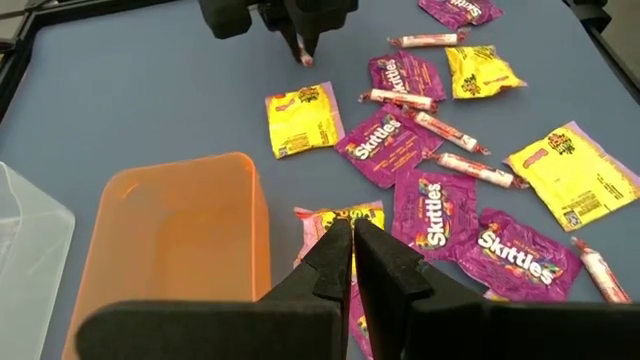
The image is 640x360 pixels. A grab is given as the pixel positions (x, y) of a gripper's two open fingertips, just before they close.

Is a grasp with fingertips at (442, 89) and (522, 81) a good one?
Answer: Yes

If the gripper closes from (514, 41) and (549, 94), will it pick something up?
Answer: No

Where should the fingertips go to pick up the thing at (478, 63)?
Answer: [[441, 91], [521, 77]]

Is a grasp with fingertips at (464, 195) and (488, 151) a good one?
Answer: Yes

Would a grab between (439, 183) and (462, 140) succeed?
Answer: No

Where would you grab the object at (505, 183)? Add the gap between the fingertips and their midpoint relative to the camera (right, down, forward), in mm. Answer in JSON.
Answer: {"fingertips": [[466, 185], [479, 157]], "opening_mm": 33, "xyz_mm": [140, -11, 298]}

